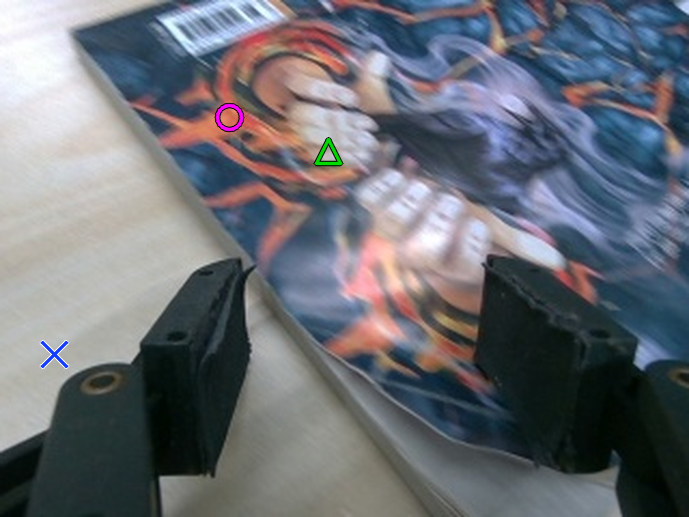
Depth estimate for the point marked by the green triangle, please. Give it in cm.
~13.9cm
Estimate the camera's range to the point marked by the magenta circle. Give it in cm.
~14.0cm
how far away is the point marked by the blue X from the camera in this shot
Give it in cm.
~10.2cm
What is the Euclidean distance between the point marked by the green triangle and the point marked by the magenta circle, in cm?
~3.2cm
